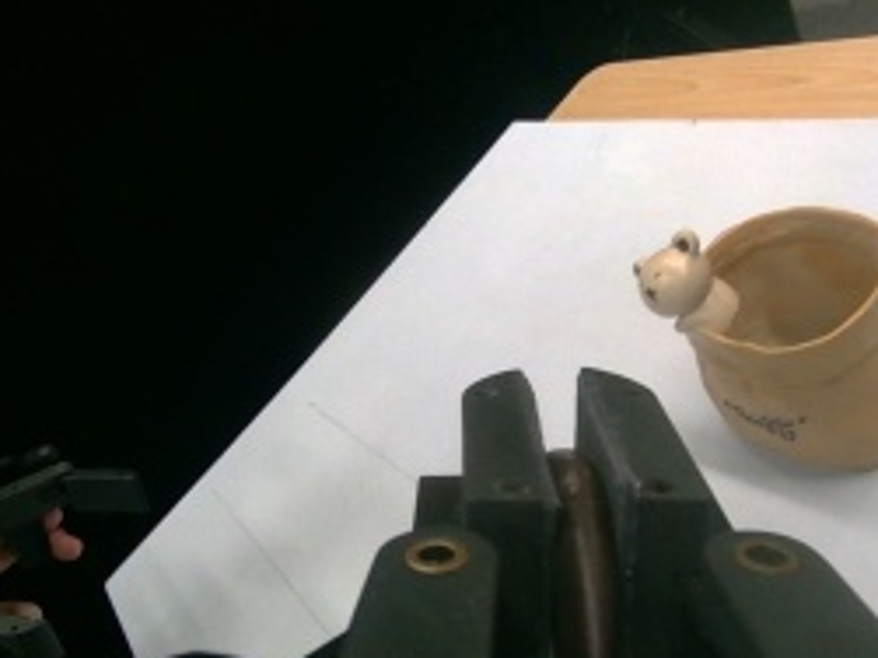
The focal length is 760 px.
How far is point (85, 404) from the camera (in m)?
1.12
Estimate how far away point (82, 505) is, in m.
0.40
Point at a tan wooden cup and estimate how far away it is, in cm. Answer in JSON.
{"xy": [820, 365], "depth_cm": 24.8}
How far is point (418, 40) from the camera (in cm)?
126.3
